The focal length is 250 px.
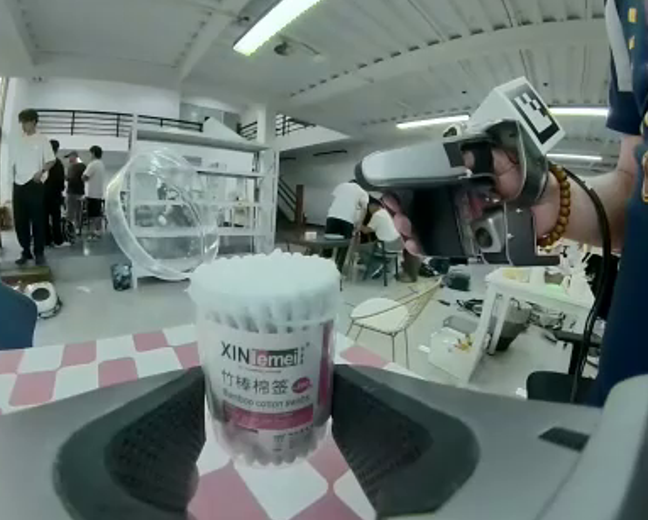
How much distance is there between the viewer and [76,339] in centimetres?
136.0

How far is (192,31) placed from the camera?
1927 millimetres

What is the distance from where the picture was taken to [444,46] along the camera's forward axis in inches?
90.24

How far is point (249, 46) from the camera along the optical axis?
1898 millimetres

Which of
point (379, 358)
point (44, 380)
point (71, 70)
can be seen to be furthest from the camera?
point (71, 70)

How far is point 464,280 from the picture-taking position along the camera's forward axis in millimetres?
3668

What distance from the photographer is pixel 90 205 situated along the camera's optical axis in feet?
10.41

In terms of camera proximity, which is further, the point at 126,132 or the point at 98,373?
the point at 126,132

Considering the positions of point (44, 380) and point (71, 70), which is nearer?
point (44, 380)

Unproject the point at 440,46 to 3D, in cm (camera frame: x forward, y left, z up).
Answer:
(230.8, -142.3, 232.7)

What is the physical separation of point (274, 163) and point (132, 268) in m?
2.62

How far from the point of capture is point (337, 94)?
11.571 ft

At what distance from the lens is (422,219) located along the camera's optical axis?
0.774 ft

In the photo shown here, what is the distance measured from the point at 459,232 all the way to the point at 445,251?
0.069 feet

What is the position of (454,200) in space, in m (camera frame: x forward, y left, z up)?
(0.216, -0.115, 0.050)

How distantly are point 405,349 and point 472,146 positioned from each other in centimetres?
222.0

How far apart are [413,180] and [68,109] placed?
375.56 inches
